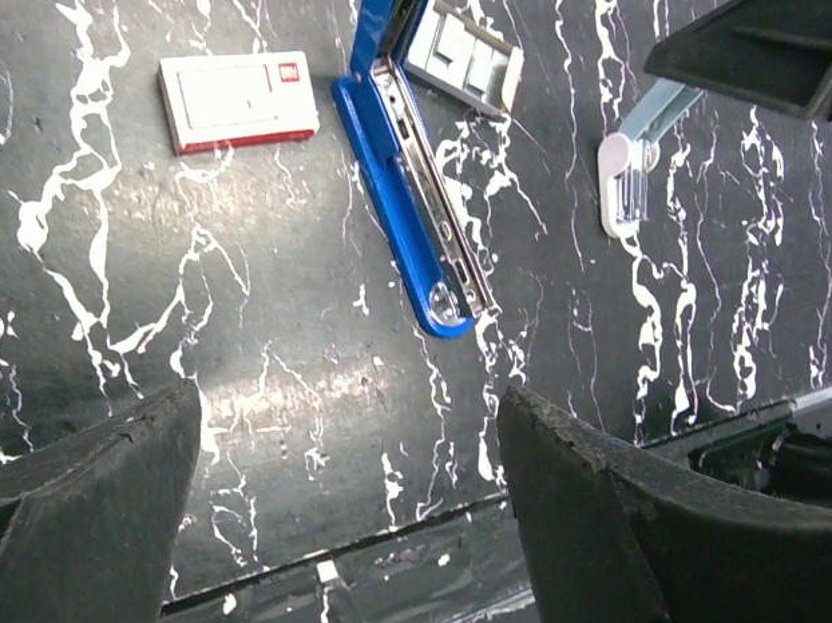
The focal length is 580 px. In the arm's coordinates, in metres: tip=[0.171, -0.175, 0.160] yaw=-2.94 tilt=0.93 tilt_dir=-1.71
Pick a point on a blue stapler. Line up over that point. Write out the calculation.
Blue stapler: pixel (443, 277)
Going straight down, the gripper lands at: (223, 356)
Offset right in the picture ≈ 0.113 m
Offset up in the picture ≈ 0.041 m
Picture right, in the arm's axes = (cos(yaw), sin(yaw)) = (cos(-2.94), sin(-2.94)) = (-0.980, -0.200)
Picture up, in the arm's axes = (-sin(yaw), cos(yaw)) = (0.200, -0.980)
Move = offset right × picture right + offset up × picture up = 0.113 × (-0.980, -0.200) + 0.041 × (0.200, -0.980) = (-0.103, -0.063) m
New position = tip + move = (0.171, -0.175) + (-0.103, -0.063) = (0.068, -0.238) m
Length of the move = √((-0.103)² + (-0.063)²) = 0.121 m
Lined up to begin with (within 0.02 m)? 0.121 ≥ 0.02, so no
